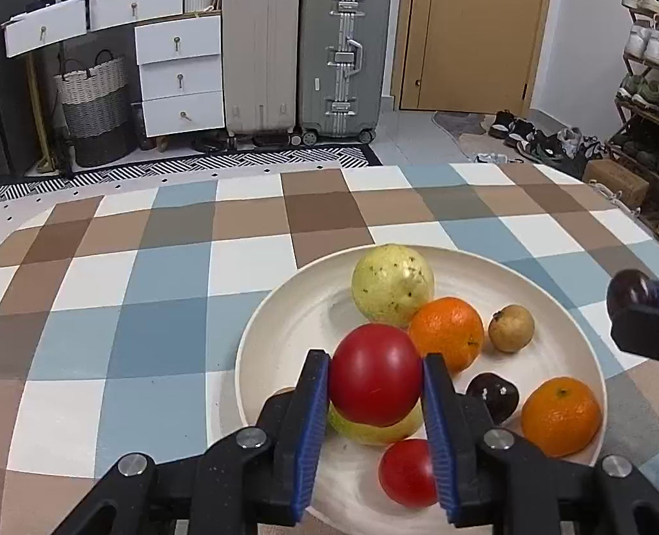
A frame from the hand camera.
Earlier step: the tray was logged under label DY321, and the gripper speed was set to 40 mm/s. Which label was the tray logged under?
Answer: The tray was logged under label DY321.
How much distance separates the camera from the cream plate at <547, 301>, in centimetres? Format: JSON
Answer: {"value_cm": 26.2}
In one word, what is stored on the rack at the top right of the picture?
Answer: Shoes
Please report the distance between the lens and the small red tomato at <409, 473>. Report lengths in centimetres. Format: JSON
Answer: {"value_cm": 16.5}
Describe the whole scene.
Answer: A black gripper with blue pads holds a round red item over a plate of fruit on a checked tablecloth. Behind the table are white drawers, two suitcases and a woven basket. A wooden door and a rack of shoes are on the right.
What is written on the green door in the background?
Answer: The door is brown, with no visible writing.
